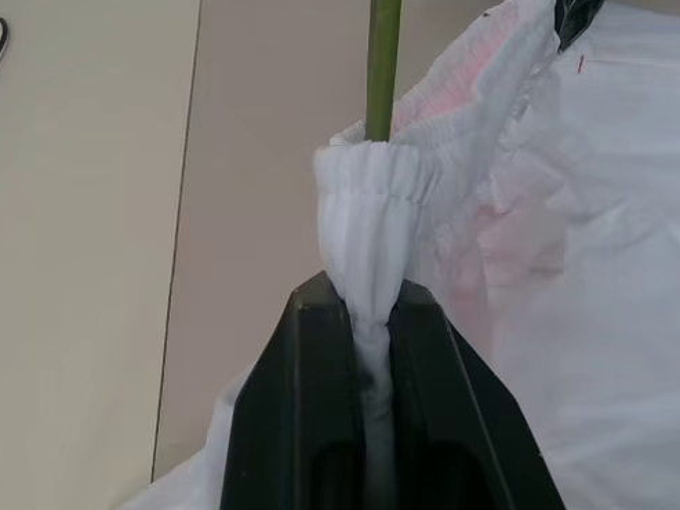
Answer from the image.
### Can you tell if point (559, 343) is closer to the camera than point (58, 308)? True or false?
true

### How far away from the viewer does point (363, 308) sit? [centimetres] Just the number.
7.4

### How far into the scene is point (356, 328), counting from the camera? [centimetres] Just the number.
7.4

